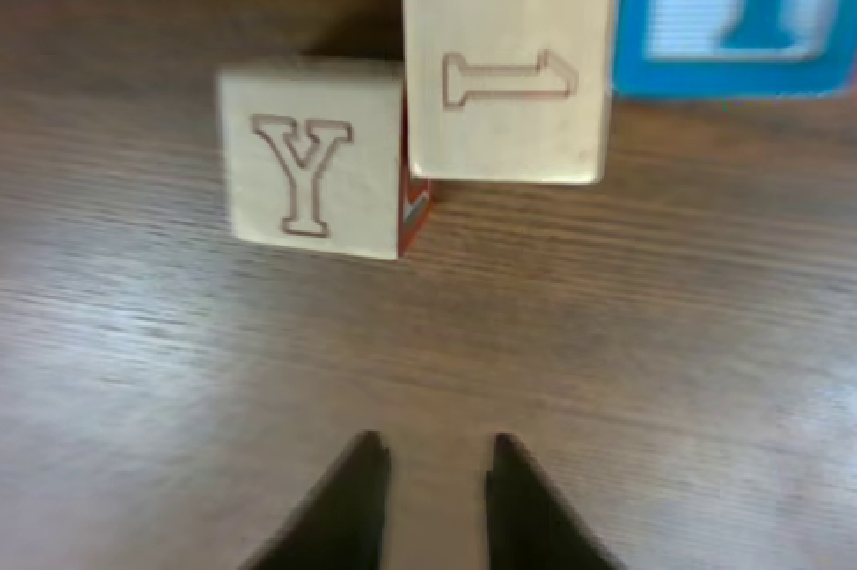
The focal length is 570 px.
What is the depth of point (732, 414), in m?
0.132
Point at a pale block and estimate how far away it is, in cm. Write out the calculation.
Position in the image: (505, 21)
Edges: (407, 72), (607, 72)
Size in pixels = 607 − 407 = 200 px
Physical size ≈ 3.1 cm
Distance from the camera = focal length × physical size ÷ size in pixels = 570 × 3.1 ÷ 200 = 8.8 cm
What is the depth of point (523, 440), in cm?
14.6
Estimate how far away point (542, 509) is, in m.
0.067
